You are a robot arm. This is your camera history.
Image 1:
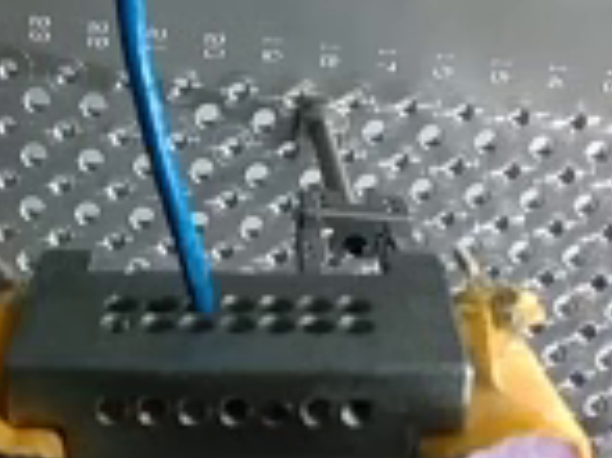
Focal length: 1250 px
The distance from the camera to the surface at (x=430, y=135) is 18.5 inches.
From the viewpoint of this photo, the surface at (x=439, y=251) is 19.2 inches away.
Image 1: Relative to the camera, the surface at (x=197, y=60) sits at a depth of 17.9 inches.
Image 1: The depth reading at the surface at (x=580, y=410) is 20.1 inches.
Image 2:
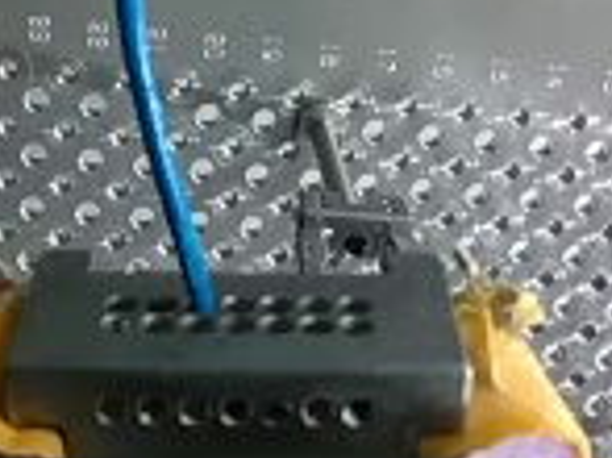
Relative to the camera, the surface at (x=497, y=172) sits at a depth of 18.7 inches.
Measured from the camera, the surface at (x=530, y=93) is 18.3 inches away.
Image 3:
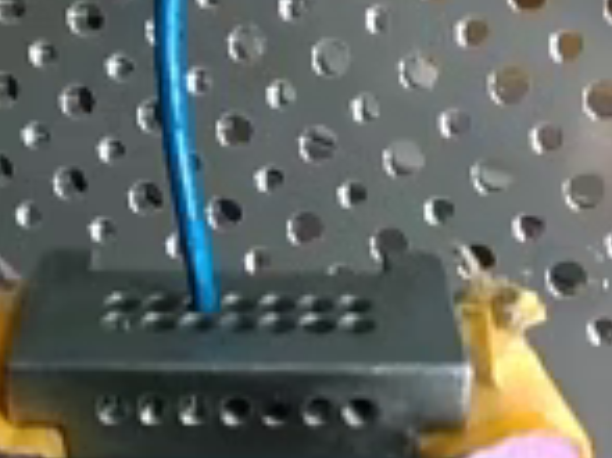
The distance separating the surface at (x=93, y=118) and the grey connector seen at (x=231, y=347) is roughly 7.8 inches.
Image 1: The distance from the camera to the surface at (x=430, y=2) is 17.8 inches.
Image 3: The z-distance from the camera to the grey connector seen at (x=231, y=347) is 4.7 inches.
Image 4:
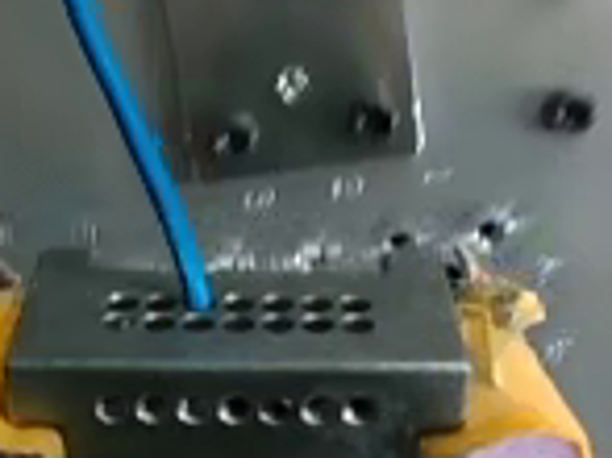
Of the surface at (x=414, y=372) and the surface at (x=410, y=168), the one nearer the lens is the surface at (x=414, y=372).
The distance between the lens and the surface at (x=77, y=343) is 4.7 inches.
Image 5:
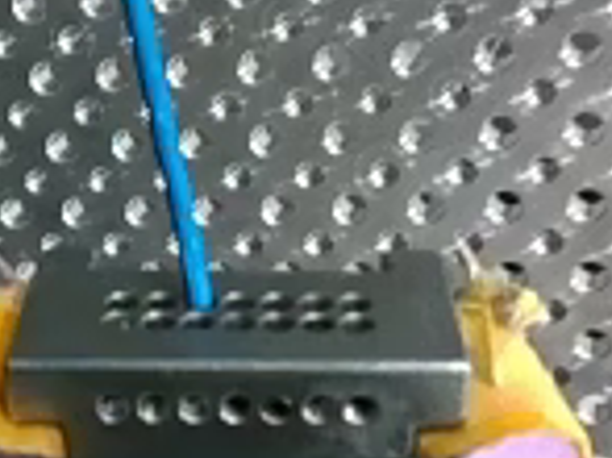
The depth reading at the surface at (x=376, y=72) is 12.3 inches.
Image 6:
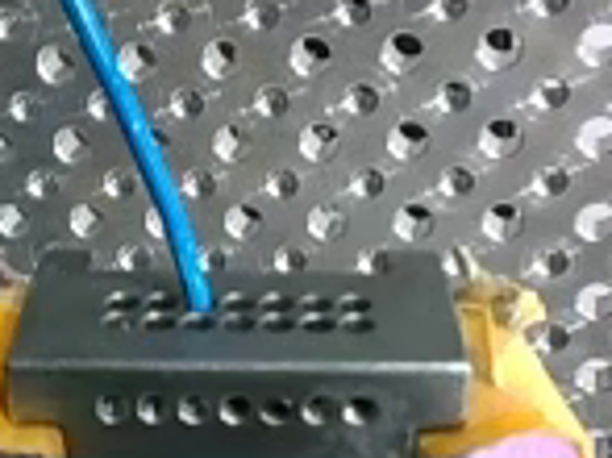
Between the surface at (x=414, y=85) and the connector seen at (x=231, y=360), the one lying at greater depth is the surface at (x=414, y=85).
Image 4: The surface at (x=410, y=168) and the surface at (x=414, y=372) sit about 7.4 inches from each other.
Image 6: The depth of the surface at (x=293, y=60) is 10.7 inches.
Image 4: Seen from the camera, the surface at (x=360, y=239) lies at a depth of 12.0 inches.
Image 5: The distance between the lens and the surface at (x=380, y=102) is 12.5 inches.
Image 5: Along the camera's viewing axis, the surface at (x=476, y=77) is 12.0 inches out.
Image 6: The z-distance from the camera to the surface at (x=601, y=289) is 11.1 inches.
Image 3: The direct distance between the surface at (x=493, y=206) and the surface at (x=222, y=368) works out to 7.6 inches.
